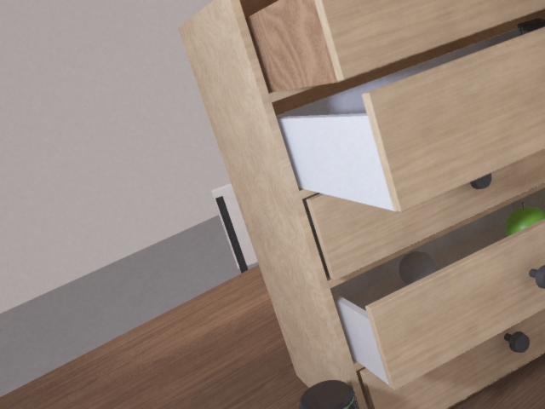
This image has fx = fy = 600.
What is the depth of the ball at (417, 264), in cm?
83.3
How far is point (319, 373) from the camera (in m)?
0.850
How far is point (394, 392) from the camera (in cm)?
74.1
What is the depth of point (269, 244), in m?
0.839
